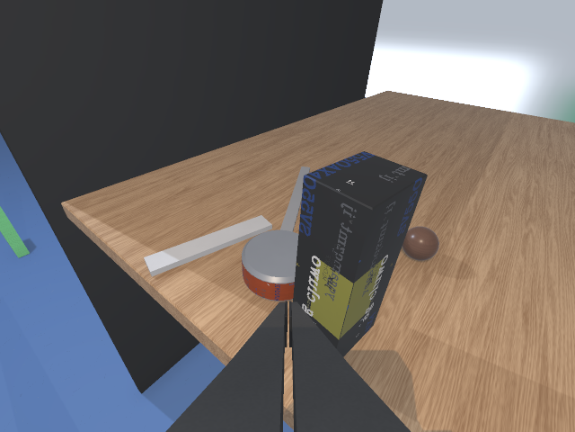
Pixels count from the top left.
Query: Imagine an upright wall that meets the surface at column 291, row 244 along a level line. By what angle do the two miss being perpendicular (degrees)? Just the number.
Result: 0
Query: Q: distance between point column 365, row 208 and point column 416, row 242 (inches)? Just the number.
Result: 8.7
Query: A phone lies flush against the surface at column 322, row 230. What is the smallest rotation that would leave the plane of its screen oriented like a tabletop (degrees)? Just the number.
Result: 90
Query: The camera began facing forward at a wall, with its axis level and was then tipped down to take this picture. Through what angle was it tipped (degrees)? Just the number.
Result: 35
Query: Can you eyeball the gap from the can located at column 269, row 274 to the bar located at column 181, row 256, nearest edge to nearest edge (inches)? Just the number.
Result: 1.3
